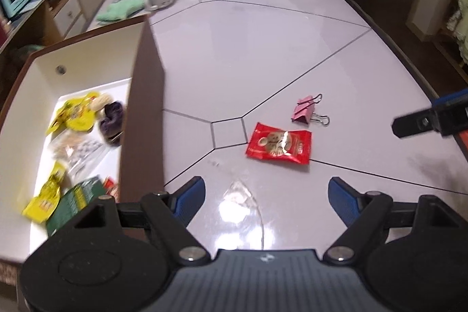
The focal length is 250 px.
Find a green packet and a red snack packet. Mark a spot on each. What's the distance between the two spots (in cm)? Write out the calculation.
Green packet: pixel (80, 195), depth ≈ 23.7 cm
Red snack packet: pixel (270, 143), depth ≈ 31.9 cm
Gap across the image ≈ 24.2 cm
Depth gap = 31.9 - 23.7 = 8.2 cm
Total distance = √(gap across the image² + depth gap²) = √(24.2² + 8.2²) = 25.6 cm
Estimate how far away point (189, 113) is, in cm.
36.3
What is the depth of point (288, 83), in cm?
40.7
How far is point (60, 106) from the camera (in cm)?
36.1
